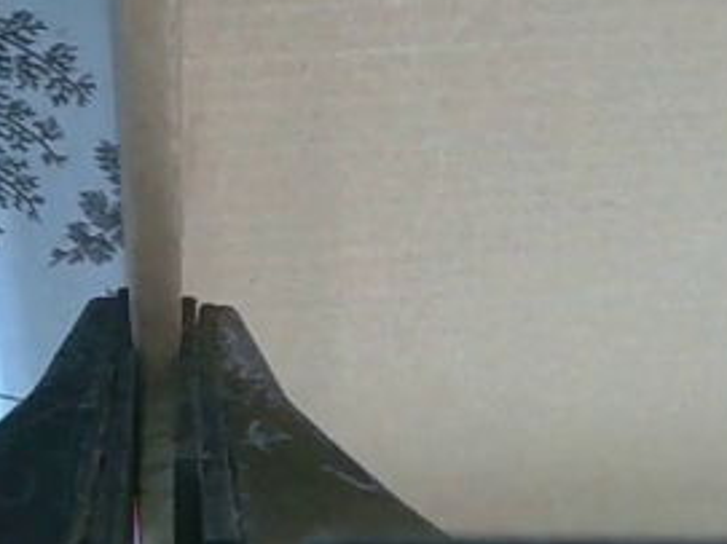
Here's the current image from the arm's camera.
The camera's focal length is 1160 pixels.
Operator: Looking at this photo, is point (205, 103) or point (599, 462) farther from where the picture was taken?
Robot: Point (599, 462).
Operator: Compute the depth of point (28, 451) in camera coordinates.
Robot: 90 mm.
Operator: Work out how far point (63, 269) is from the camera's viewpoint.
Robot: 181 mm.
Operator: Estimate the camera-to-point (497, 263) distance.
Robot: 206 mm.
